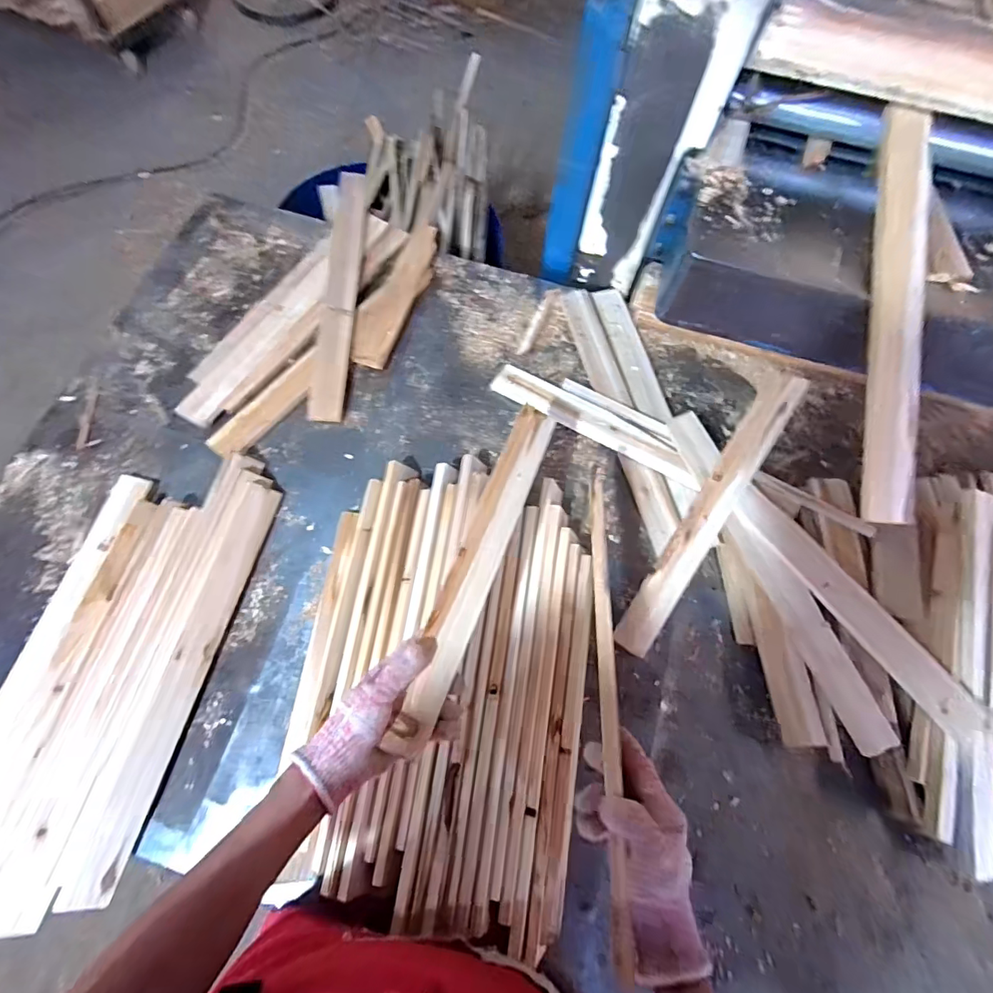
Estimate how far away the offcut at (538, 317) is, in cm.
86.3
